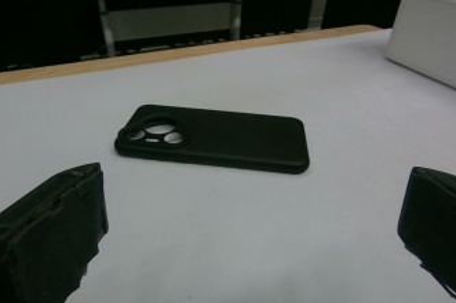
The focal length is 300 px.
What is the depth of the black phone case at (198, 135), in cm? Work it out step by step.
Physical size ≈ 16.1 cm
Opposite edges: (123, 128), (306, 147)
Size in the image = √((306 - 123)² + (147 - 128)²) = 184 px
Distance from the camera = focal length × physical size / size in the image = 300 × 16.1 / 184 = 26.2 cm
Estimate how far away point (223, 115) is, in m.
0.29
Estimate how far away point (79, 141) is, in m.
0.27
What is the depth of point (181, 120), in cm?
28.1
